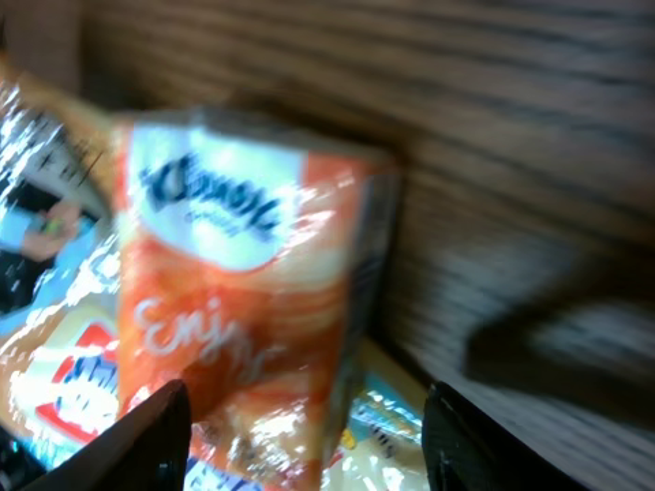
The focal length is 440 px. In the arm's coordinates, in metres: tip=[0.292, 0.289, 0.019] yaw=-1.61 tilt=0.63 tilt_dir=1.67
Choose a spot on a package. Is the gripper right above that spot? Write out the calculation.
Package: pixel (255, 202)
Going straight down, the gripper lands at: (303, 406)
Error right in the image ≈ -0.012 m
Error up in the image ≈ 0.044 m
Image right, in the arm's axes = (cos(yaw), sin(yaw)) = (cos(-1.61), sin(-1.61)) = (-0.039, -0.999)
Image up, in the arm's axes = (-sin(yaw), cos(yaw)) = (0.999, -0.039)
Move = error right · image right + error up · image up = -0.012 · (-0.039, -0.999) + 0.044 · (0.999, -0.039) = (0.044, 0.010) m
Goal = tip + move = (0.292, 0.289) + (0.044, 0.010) = (0.336, 0.299) m
Length of the move = √(0.044² + 0.010²) = 0.045 m
Lined up (within 0.02 m)? 0.045 ≥ 0.02, so no
